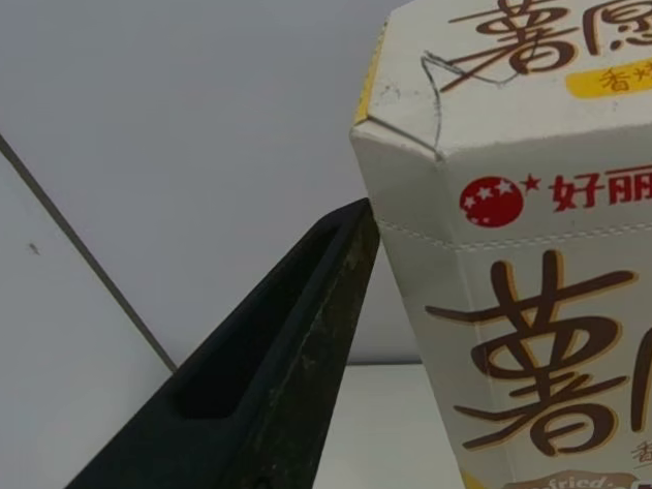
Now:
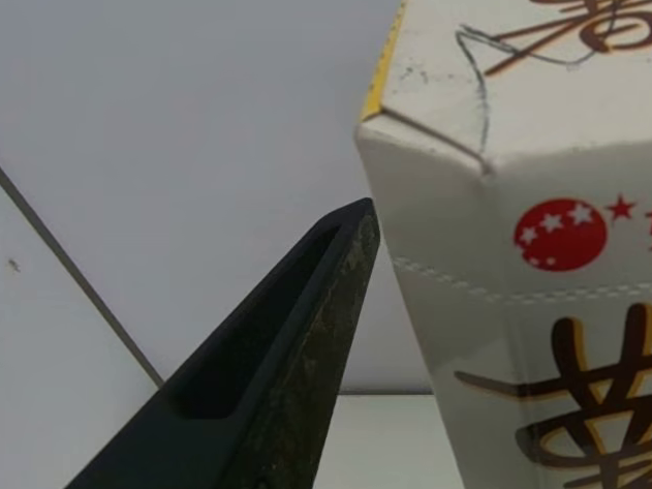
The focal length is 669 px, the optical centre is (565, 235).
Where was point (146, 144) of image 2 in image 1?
[151, 132]
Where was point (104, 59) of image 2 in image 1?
[111, 55]
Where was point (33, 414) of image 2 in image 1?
[57, 386]
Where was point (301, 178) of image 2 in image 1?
[295, 159]
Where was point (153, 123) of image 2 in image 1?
[157, 113]
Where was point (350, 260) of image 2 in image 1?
on the gripper
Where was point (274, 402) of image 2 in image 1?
on the gripper
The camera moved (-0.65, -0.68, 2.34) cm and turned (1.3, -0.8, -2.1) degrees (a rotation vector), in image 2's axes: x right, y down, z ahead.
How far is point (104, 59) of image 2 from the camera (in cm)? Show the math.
Match in image 1: (111, 55)
Lens distortion: too large to triangulate
Depth ≈ 20.8 cm
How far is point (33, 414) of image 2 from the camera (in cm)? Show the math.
Match in image 1: (57, 386)
Lens distortion: too large to triangulate
Depth ≈ 25.6 cm
